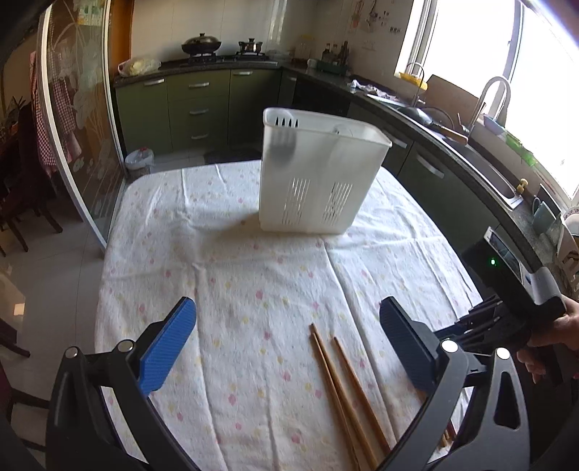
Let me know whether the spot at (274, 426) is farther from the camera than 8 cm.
yep
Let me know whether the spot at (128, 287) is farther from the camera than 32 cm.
nope
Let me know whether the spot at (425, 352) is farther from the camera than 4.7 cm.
yep
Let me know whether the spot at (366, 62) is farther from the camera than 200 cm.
nope
